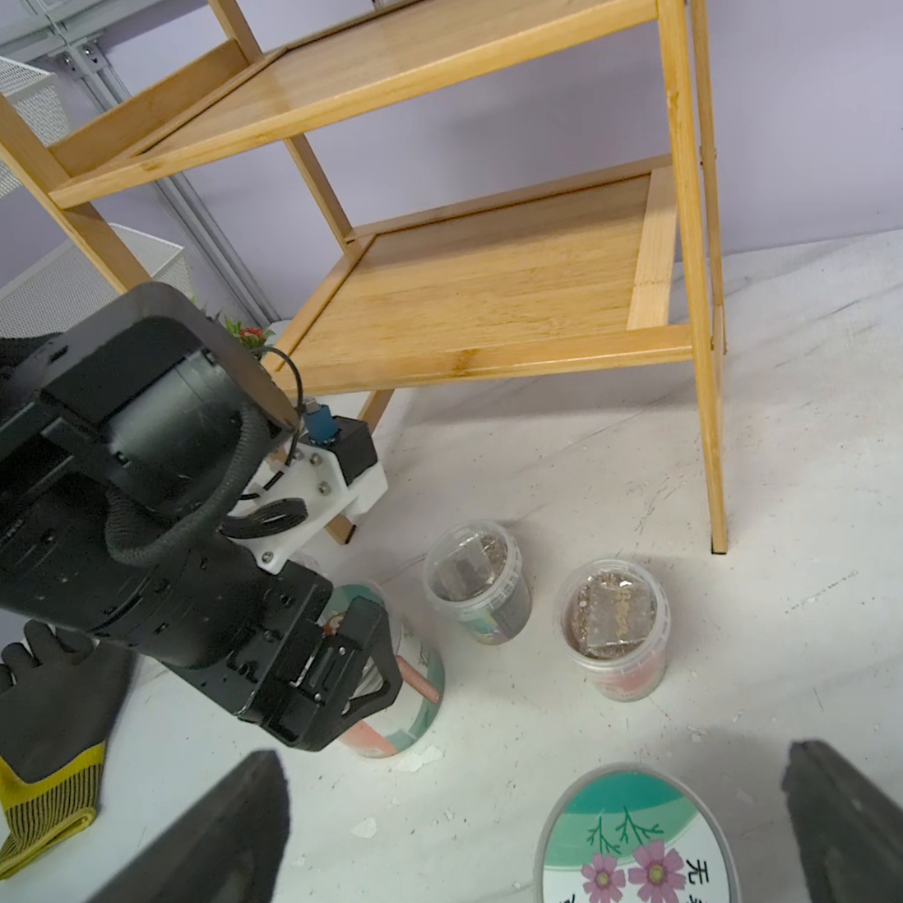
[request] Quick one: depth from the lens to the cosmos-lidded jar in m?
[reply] That's 0.227 m.
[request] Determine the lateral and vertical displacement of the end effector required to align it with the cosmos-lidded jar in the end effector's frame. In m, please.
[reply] 0.044 m to the right and 0.154 m down in the end effector's frame.
